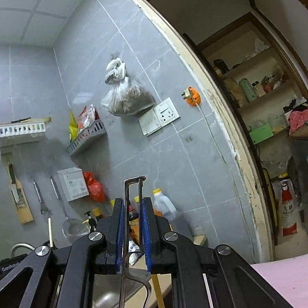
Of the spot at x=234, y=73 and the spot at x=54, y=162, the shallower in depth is the spot at x=54, y=162.
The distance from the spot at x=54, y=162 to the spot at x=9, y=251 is fifty-one centimetres.
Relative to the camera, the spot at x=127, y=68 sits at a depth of seventy centimetres.
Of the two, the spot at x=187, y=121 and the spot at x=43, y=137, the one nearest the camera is the spot at x=187, y=121.
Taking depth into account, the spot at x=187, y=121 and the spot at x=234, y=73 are one hundred forty centimetres apart.
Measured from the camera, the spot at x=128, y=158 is seventy-eight centimetres away.
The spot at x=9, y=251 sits forty-five centimetres from the camera.
